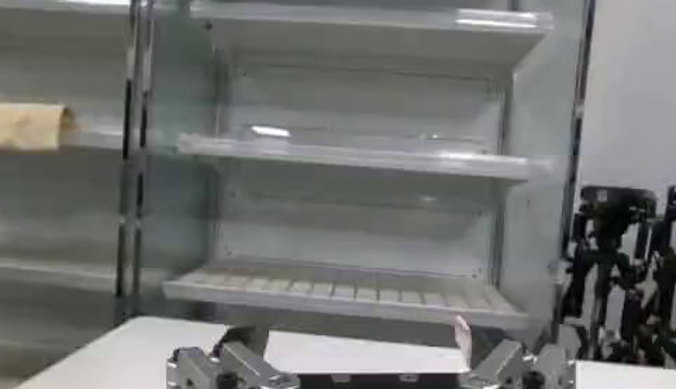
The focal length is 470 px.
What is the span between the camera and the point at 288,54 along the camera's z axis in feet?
4.916

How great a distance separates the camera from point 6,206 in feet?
5.069

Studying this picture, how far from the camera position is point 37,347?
4.980ft

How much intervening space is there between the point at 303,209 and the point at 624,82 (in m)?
1.227

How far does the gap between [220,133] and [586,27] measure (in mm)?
1064

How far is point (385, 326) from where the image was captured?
1416 mm

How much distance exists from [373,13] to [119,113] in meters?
0.917

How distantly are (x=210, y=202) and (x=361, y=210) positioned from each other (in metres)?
0.482

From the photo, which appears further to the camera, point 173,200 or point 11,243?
point 11,243

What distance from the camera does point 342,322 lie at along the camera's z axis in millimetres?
1423

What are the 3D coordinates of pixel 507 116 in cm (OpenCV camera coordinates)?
(53.4, -24.4, 147.2)

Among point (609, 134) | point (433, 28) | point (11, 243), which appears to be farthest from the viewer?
point (609, 134)

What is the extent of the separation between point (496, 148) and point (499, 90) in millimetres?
184

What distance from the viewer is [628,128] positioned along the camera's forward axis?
1.662 metres

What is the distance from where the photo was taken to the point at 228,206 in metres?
1.503

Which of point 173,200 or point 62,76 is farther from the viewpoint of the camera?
point 62,76

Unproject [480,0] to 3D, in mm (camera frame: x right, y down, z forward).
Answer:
(457, -616, 1509)

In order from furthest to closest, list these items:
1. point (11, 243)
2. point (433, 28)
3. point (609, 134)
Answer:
point (609, 134) > point (11, 243) > point (433, 28)

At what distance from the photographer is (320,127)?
5.008 feet

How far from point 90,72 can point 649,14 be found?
1.939 m

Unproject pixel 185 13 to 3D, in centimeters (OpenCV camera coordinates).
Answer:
(-39.8, -47.0, 122.9)

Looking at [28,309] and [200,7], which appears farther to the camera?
[28,309]

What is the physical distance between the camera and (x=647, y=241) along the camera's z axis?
3.552 feet
